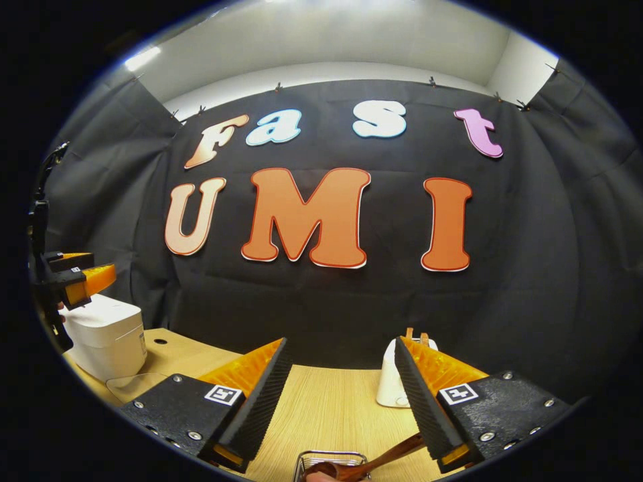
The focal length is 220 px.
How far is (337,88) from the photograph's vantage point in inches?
28.71

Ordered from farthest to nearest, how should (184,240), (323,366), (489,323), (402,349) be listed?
(184,240), (323,366), (489,323), (402,349)

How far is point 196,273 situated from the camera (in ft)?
2.251

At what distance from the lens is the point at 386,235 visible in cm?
58.1

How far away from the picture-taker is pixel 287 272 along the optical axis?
62.3 centimetres

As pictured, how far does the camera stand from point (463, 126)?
60.2 centimetres

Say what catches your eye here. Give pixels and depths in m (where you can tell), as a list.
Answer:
- toaster (394,381): 0.347 m
- wooden table (319,408): 0.368 m
- wooden spoon (373,463)
- clear container (136,385)
- wire chopstick holder (329,462)

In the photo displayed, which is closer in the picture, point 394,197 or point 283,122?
point 394,197

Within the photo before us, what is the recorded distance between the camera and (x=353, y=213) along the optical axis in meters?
0.602

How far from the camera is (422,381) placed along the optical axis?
0.073 metres

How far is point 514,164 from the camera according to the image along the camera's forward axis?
20.77 inches

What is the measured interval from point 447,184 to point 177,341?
3.880 ft

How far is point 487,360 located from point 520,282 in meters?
0.298

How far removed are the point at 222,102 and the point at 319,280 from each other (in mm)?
1260

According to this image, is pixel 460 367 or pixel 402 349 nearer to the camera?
pixel 460 367

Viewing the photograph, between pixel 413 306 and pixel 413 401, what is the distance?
54.4cm

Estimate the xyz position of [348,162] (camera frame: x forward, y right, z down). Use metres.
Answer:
(0.635, 0.081, -0.281)

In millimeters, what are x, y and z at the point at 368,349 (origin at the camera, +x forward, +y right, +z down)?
(574, 138, 376)
